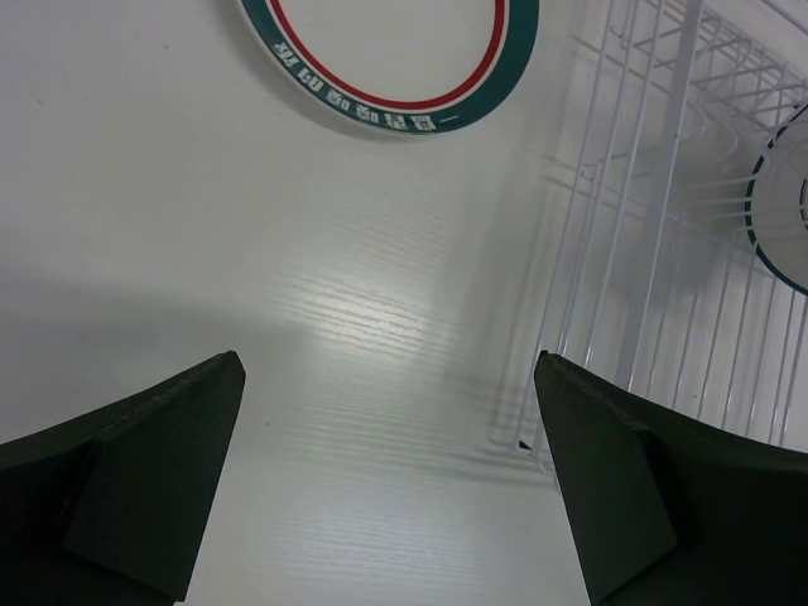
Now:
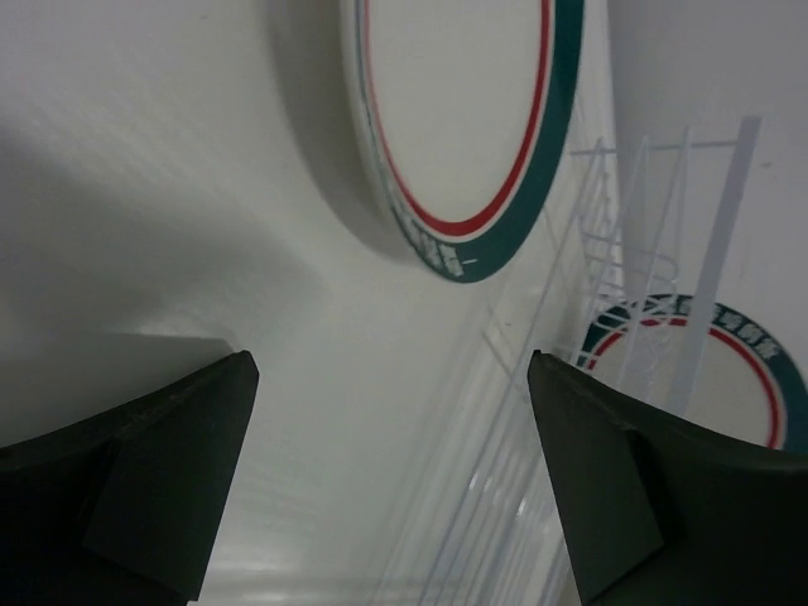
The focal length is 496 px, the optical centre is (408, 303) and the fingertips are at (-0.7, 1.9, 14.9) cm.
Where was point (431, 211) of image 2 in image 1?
[408, 99]
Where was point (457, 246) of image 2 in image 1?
[442, 113]
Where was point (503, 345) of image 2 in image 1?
[591, 186]
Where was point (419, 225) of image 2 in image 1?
[386, 110]
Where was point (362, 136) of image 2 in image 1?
[283, 71]
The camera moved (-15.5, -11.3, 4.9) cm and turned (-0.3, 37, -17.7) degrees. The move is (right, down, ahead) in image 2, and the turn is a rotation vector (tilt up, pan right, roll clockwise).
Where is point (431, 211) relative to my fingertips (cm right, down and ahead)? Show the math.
Same point in image 1: (408, 99)
Lens distortion: small
Without the rotation = (408, 99) rotated by (0.3, -37, 17.7) degrees = (127, 11)
Disparity in x = 127 − 431 = -304 px
Pixels from centre = 127 − 408 = -281 px
Depth = (focal length × move right − pixels from centre × move ahead) / disparity = (496 × (-15.5) − (-281) × 4.9) / (-304) = (-7688 − (-1376.9)) / (-304) = -6311.1 / (-304) = 20.8 cm
Right of the camera = (x − centre x) × depth / focal length = (431 − 408) × 20.8 / 496 = 1.0 cm
Down from the camera = (y − centre y) × depth / focal length = (211 − 303) × 20.8 / 496 = -3.9 cm
From the fingertips = (right, down, depth) − fingertips = (1.0, -3.9, 20.8) − (-0.7, 1.9, 14.9) = (1.7, -5.8, 5.9) cm
Between the fingers? no
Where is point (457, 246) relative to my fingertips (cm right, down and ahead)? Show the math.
Same point in image 1: (442, 113)
Lens distortion: small
Without the rotation = (442, 113) rotated by (0.3, -37, 17.7) degrees = (164, 50)
Disparity in x = 164 − 457 = -293 px
Pixels from centre = 164 − 408 = -244 px
Depth = (focal length × move right − pixels from centre × move ahead) / disparity = (496 × (-15.5) − (-244) × 4.9) / (-293) = (-7688 − (-1195.6)) / (-293) = -6492.4 / (-293) = 22.2 cm
Right of the camera = (x − centre x) × depth / focal length = (457 − 408) × 22.2 / 496 = 2.2 cm
Down from the camera = (y − centre y) × depth / focal length = (246 − 303) × 22.2 / 496 = -2.6 cm
From the fingertips = (right, down, depth) − fingertips = (2.2, -2.6, 22.2) − (-0.7, 1.9, 14.9) = (2.9, -4.5, 7.3) cm
Between the fingers? no
